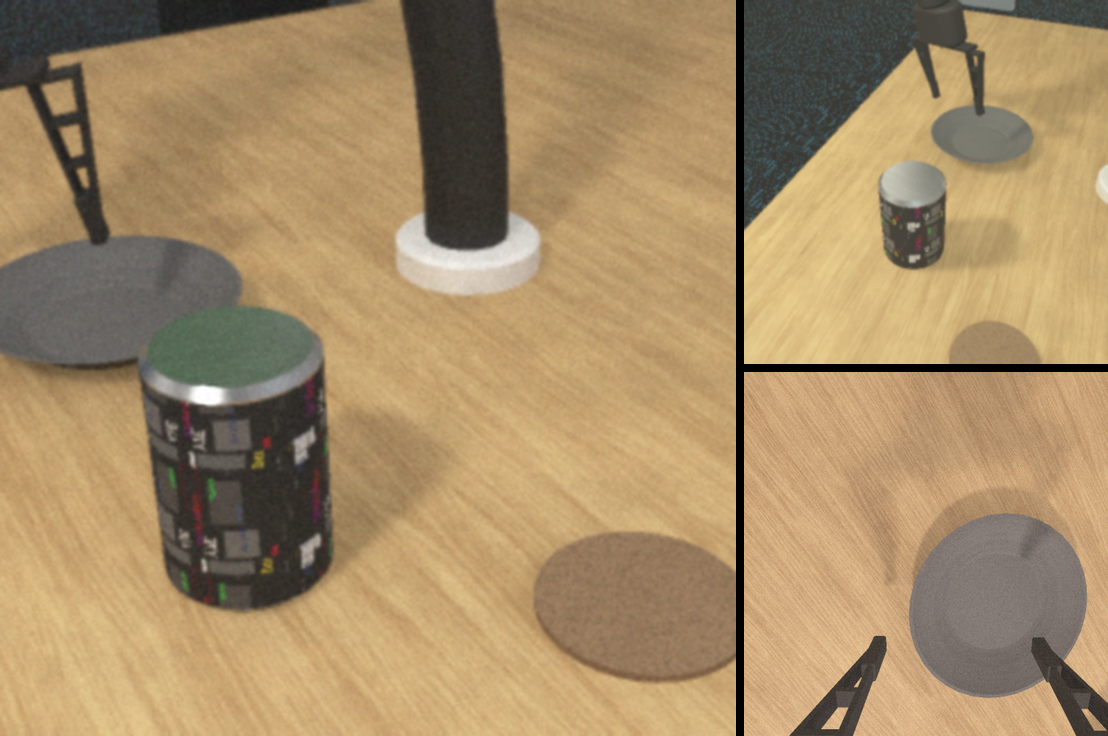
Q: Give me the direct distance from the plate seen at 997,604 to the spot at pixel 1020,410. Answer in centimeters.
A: About 16.9 cm
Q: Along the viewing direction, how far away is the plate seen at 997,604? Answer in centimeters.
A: About 23.5 cm
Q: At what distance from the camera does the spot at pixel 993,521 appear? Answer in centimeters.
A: About 20.7 cm
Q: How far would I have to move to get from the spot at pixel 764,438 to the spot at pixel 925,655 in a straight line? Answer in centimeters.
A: About 20.0 cm
